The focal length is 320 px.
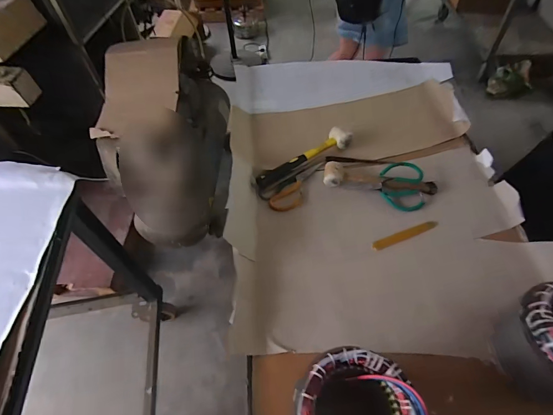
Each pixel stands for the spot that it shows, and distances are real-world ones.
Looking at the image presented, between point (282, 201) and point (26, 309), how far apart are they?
54.0 cm

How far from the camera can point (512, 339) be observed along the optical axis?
44.8 cm

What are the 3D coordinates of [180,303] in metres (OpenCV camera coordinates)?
(-0.428, 0.436, 1.502)

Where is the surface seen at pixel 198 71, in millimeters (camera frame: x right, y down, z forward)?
(-412, -729, 1775)

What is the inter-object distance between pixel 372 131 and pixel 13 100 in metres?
1.215

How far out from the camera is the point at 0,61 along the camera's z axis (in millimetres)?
1174

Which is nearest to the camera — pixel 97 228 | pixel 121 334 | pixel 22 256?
pixel 22 256

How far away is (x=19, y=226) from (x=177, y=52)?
34.65 inches

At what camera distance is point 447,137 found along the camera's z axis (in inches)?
33.61

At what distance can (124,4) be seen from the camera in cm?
170.1

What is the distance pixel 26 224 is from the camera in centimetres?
77.3

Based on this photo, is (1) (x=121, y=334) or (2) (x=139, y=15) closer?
(1) (x=121, y=334)

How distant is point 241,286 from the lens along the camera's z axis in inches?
24.01

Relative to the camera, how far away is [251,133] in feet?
2.959

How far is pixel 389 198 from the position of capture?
2.403 ft

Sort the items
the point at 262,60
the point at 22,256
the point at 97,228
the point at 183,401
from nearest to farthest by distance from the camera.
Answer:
the point at 22,256 → the point at 97,228 → the point at 183,401 → the point at 262,60

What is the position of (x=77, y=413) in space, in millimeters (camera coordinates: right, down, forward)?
(-789, 825, 1355)

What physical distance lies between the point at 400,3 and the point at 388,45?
18.3cm

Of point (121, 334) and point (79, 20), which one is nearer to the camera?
point (79, 20)

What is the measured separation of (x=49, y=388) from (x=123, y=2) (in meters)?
1.788

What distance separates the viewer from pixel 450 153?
0.782 m

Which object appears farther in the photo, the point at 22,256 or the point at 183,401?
the point at 183,401

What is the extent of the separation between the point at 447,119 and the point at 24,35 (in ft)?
4.814
